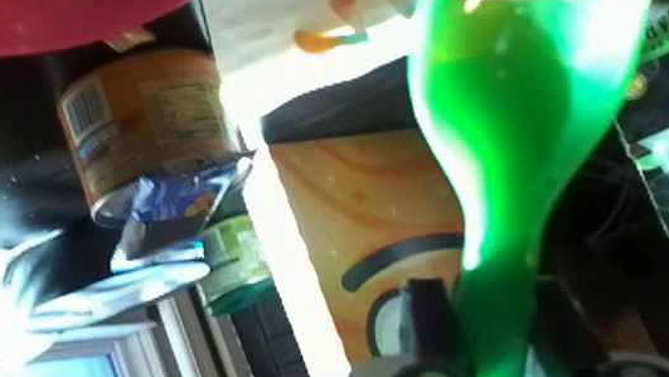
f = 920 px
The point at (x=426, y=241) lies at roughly 731 millimetres from the camera.
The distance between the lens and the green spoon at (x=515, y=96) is 133 millimetres.
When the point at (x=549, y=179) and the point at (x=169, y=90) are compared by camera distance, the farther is the point at (x=169, y=90).
